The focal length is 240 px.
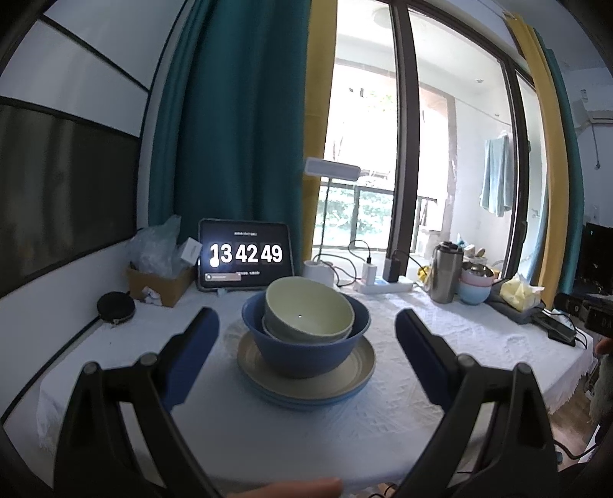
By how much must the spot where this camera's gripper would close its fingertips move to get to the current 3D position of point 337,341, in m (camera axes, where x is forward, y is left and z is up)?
(0.097, -0.033, -0.062)

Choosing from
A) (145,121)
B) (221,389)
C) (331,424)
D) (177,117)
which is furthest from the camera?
(177,117)

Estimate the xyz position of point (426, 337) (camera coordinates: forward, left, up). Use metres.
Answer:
(0.085, -0.051, -0.038)

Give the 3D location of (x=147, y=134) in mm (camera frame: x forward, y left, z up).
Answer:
(448, 401, 288)

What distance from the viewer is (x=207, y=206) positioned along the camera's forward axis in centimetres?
60.0

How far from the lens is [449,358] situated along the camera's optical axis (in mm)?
70

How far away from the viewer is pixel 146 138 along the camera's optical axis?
1.468 feet

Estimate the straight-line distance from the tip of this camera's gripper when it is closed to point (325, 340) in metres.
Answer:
0.135

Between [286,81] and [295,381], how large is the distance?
2.147ft

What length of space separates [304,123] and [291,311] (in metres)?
0.471

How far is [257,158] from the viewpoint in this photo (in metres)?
0.601

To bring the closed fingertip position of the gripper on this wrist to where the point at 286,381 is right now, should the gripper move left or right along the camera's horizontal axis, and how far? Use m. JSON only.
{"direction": "left", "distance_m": 0.024}

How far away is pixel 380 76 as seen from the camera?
191.9 centimetres

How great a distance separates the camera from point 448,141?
2.044 metres

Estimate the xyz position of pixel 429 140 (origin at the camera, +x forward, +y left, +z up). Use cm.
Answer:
(206.9, -132.3, 114.4)

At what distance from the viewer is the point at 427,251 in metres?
2.309

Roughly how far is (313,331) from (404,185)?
663 millimetres

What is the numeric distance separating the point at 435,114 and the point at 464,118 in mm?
415

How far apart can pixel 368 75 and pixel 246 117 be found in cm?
215.6

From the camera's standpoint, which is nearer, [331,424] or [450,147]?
[331,424]

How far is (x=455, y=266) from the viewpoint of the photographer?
21.45 inches

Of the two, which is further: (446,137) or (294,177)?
(446,137)

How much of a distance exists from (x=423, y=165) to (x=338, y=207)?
1.038 metres

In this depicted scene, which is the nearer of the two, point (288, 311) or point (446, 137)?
point (288, 311)

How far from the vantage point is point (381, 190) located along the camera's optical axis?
228.6 cm

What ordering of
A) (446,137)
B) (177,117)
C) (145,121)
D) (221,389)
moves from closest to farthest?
1. (221,389)
2. (145,121)
3. (177,117)
4. (446,137)

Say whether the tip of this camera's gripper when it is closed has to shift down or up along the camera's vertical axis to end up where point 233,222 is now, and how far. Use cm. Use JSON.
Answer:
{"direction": "up", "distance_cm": 10.1}
